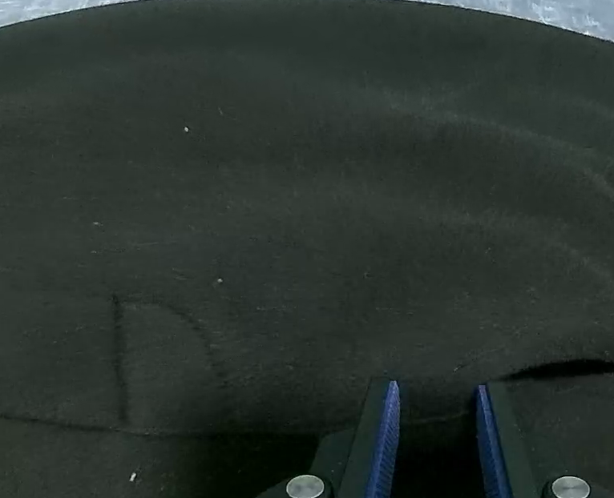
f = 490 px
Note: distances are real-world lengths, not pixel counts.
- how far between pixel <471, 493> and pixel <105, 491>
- I'd say 0.098 meters.
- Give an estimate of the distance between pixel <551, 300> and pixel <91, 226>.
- Around 0.147 meters.
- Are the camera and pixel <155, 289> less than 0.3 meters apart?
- yep
